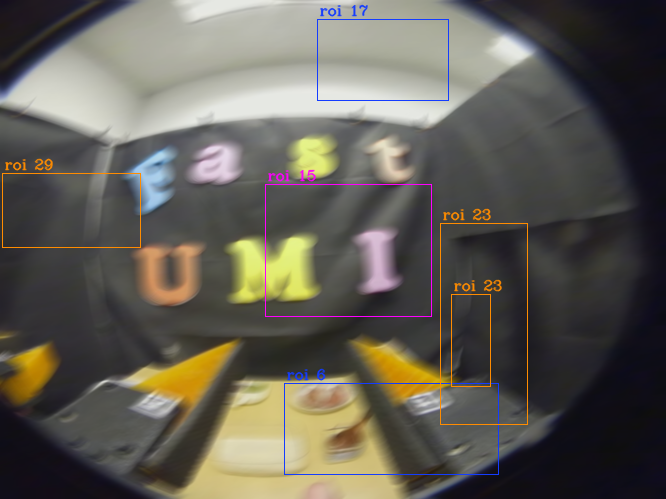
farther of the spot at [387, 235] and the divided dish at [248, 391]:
the spot at [387, 235]
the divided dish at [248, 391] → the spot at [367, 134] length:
62.3 in
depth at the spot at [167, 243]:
34.3 in
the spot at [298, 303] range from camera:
39.0 in
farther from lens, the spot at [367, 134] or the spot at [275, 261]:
the spot at [367, 134]
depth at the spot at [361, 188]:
45.1 in
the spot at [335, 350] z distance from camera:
38.6 in
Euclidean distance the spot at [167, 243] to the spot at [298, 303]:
27.1 in
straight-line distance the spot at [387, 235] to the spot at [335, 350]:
25.6 in
